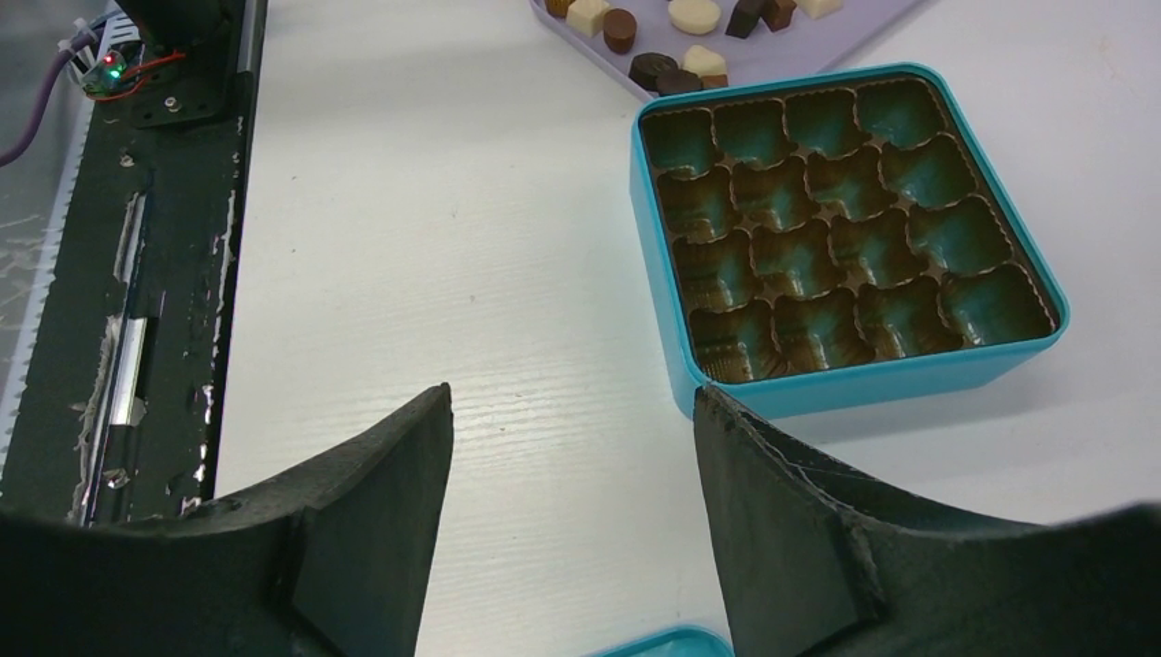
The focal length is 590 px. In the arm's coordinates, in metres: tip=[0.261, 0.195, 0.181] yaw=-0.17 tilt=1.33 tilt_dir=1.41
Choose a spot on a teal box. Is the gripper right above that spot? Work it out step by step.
Teal box: pixel (852, 281)
Spot straight below the gripper: (587, 506)
Error right in the image ≈ 0.136 m
Error up in the image ≈ 0.100 m
Image right, in the arm's axes = (cos(yaw), sin(yaw)) = (cos(-0.17), sin(-0.17)) = (0.986, -0.169)
Image up, in the arm's axes = (-sin(yaw), cos(yaw)) = (0.169, 0.986)
Move = error right × image right + error up × image up = 0.136 × (0.986, -0.169) + 0.100 × (0.169, 0.986) = (0.151, 0.076) m
New position = tip + move = (0.261, 0.195) + (0.151, 0.076) = (0.412, 0.271) m
Distance to move = √(0.151² + 0.076²) = 0.169 m
Lined up (within 0.02 m)? 0.169 ≥ 0.02, so no
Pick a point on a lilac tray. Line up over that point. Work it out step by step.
Lilac tray: pixel (800, 51)
Spot straight below the gripper: (587, 506)
Error right in the image ≈ 0.157 m
Error up in the image ≈ 0.318 m
Image right, in the arm's axes = (cos(yaw), sin(yaw)) = (cos(-0.17), sin(-0.17)) = (0.986, -0.169)
Image up, in the arm's axes = (-sin(yaw), cos(yaw)) = (0.169, 0.986)
Move = error right × image right + error up × image up = 0.157 × (0.986, -0.169) + 0.318 × (0.169, 0.986) = (0.209, 0.287) m
New position = tip + move = (0.261, 0.195) + (0.209, 0.287) = (0.470, 0.482) m
Distance to move = √(0.209² + 0.287²) = 0.355 m
Lined up to begin with (within 0.02 m)? 0.355 ≥ 0.02, so no
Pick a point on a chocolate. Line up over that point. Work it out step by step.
Chocolate: pixel (626, 33)
Spot straight below the gripper: (587, 506)
Error right in the image ≈ 0.031 m
Error up in the image ≈ 0.324 m
Image right, in the arm's axes = (cos(yaw), sin(yaw)) = (cos(-0.17), sin(-0.17)) = (0.986, -0.169)
Image up, in the arm's axes = (-sin(yaw), cos(yaw)) = (0.169, 0.986)
Move = error right × image right + error up × image up = 0.031 × (0.986, -0.169) + 0.324 × (0.169, 0.986) = (0.085, 0.314) m
New position = tip + move = (0.261, 0.195) + (0.085, 0.314) = (0.346, 0.509) m
Distance to move = √(0.085² + 0.314²) = 0.325 m
Lined up to begin with (within 0.02 m)? 0.325 ≥ 0.02, so no
